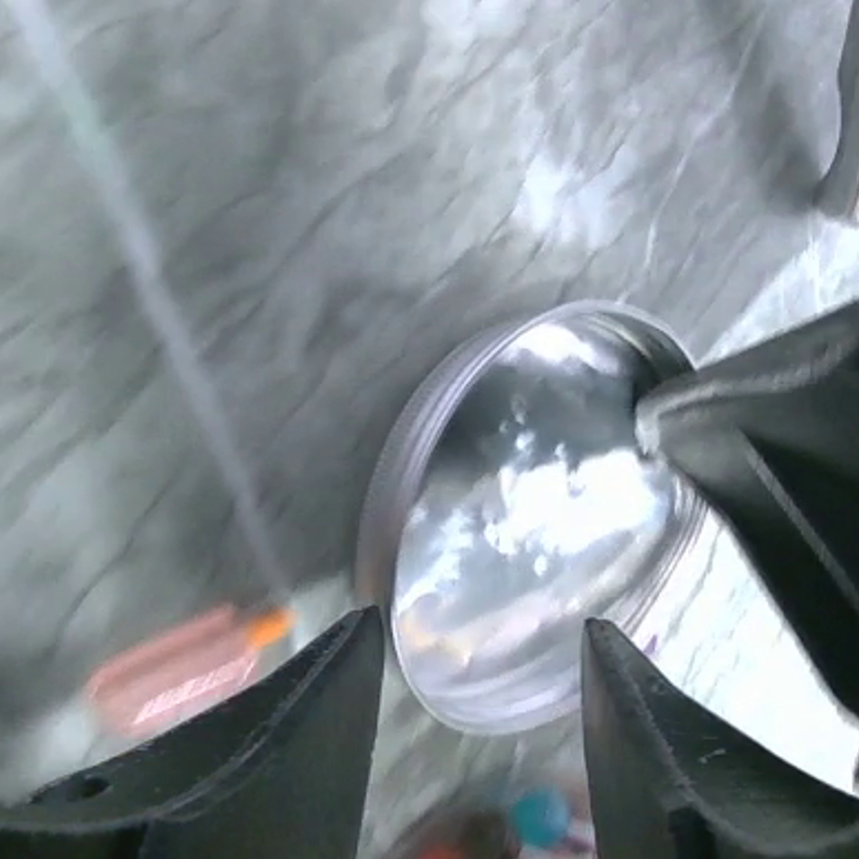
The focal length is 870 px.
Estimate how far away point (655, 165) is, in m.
0.167
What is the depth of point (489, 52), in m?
0.140
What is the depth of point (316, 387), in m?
0.146
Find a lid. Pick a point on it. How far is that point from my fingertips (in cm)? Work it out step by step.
Where the fingertips would meet: pixel (479, 635), depth ~ 14.9 cm
Lid: pixel (520, 516), depth ~ 17.9 cm
Forward = object depth - fingertip depth = 17.9 - 14.9 = 3.0 cm
Right of the fingertips ~ 0.7 cm
Down from the fingertips ~ -2.1 cm
Straight-line distance = sqrt(forward**2 + right**2 + down**2) = sqrt(3.0**2 + 0.7**2 + (-2.1)**2) = 3.7 cm
